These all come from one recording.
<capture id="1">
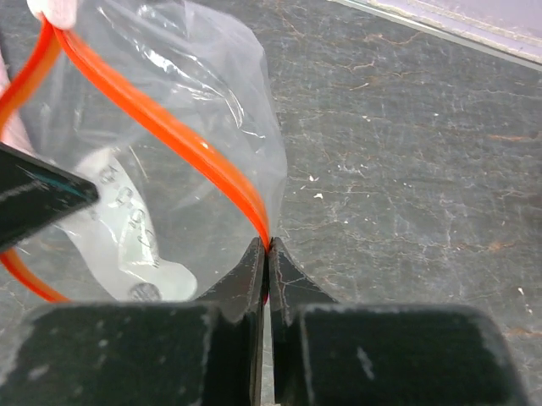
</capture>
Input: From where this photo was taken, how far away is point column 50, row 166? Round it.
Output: About 18 cm.
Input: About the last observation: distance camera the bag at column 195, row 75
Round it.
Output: About 43 cm.
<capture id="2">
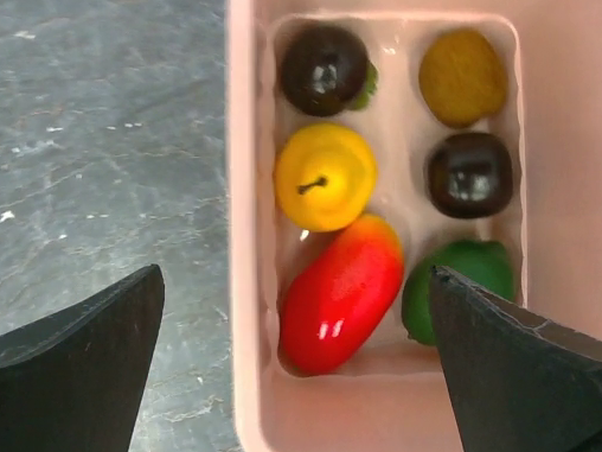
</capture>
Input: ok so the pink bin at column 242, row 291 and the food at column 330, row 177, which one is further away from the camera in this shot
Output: The food.
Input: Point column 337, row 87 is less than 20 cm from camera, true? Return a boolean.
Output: False
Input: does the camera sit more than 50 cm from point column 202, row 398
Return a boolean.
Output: False
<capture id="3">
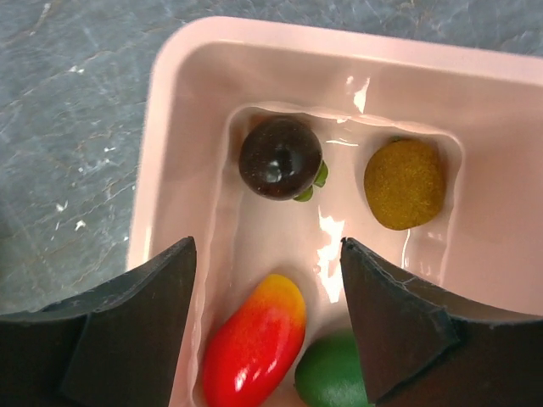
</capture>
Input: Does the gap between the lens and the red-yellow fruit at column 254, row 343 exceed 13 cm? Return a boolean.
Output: True
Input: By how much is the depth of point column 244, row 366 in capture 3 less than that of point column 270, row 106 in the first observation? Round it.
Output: 21 cm.
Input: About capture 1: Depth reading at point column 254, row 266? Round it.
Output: About 11 cm.
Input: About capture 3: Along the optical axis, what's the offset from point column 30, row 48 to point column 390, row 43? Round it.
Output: About -16 cm.
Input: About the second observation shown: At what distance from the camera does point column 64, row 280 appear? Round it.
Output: About 36 cm.
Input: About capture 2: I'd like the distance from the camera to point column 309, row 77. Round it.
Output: About 31 cm.
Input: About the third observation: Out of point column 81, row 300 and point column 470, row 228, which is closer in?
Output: Point column 81, row 300.
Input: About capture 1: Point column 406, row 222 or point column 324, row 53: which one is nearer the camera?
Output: Point column 406, row 222.
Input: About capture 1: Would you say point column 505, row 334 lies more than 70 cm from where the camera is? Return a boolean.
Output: False
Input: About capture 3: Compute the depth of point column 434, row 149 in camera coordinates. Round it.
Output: About 25 cm.
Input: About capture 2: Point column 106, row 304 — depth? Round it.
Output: About 11 cm.
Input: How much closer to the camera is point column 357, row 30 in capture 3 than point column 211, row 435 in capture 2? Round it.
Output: 8 cm.
